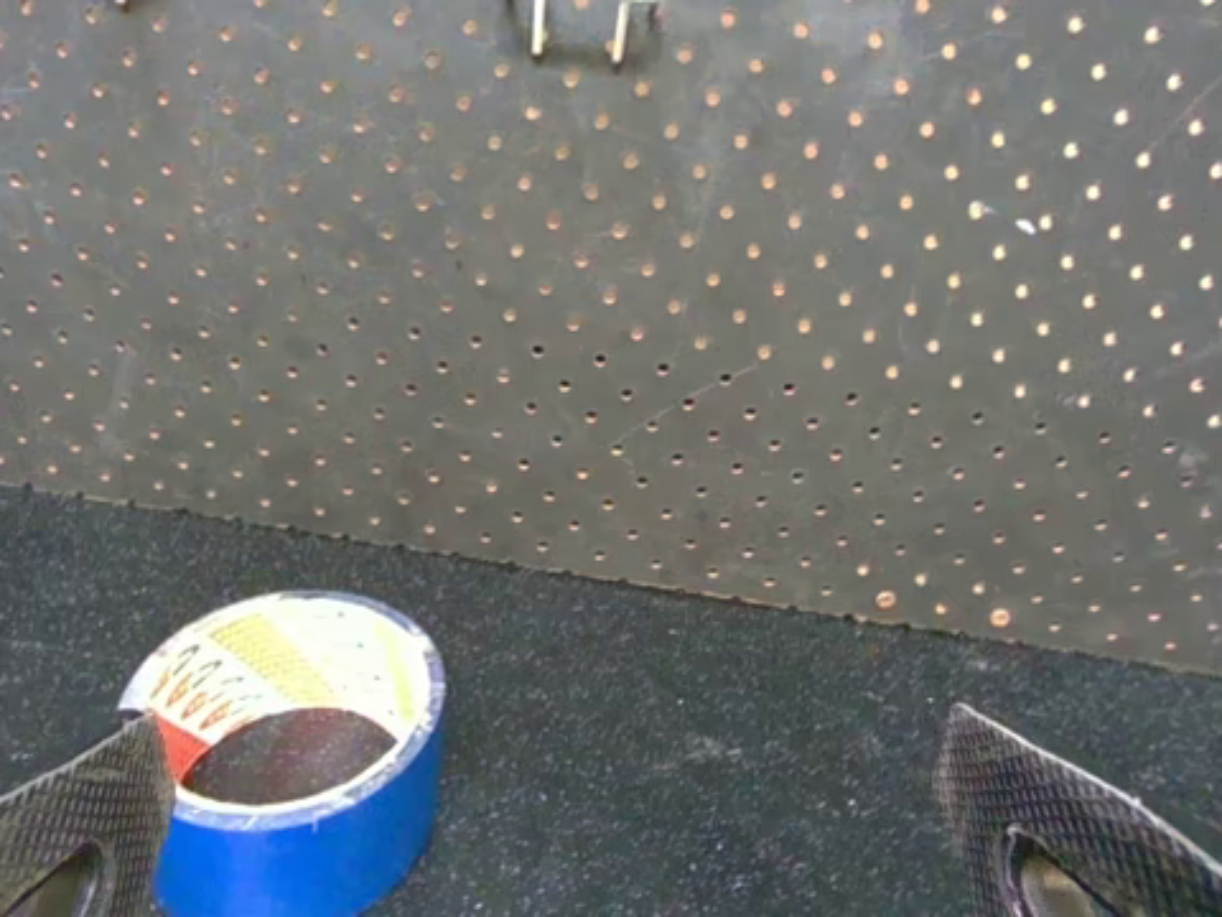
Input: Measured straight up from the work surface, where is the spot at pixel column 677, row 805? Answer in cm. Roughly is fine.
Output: Measured up from the work surface, the spot at pixel column 677, row 805 is at 0 centimeters.
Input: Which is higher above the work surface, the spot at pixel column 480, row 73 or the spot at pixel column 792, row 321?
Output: Of the spot at pixel column 480, row 73 and the spot at pixel column 792, row 321, the spot at pixel column 480, row 73 is higher.
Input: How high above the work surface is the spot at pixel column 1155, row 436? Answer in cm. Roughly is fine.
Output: Measured up from the work surface, the spot at pixel column 1155, row 436 is at 11 centimeters.
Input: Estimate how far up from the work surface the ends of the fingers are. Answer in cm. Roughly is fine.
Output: To bring its tips level with the work surface, the hand must descend 16 centimeters.
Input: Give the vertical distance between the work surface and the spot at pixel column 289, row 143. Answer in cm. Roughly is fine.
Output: The spot at pixel column 289, row 143 is 17 centimeters above the work surface.
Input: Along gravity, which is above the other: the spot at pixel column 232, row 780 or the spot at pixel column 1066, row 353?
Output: Of the spot at pixel column 232, row 780 and the spot at pixel column 1066, row 353, the spot at pixel column 1066, row 353 is higher.
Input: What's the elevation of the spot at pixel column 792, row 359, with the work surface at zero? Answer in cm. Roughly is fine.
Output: Measured up from the work surface, the spot at pixel column 792, row 359 is at 12 centimeters.
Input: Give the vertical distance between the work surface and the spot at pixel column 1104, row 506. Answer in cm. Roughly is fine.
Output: The spot at pixel column 1104, row 506 is 7 centimeters above the work surface.
